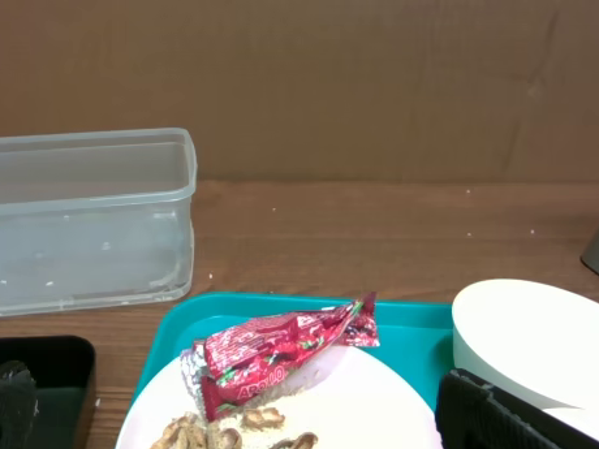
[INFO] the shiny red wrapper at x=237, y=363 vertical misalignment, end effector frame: down 10.7 centimetres
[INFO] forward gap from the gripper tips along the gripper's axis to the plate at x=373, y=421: 11.6 centimetres
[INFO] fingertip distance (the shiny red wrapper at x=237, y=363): 16.2 centimetres
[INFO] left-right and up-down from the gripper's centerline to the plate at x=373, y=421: right 8.6 centimetres and down 14.8 centimetres
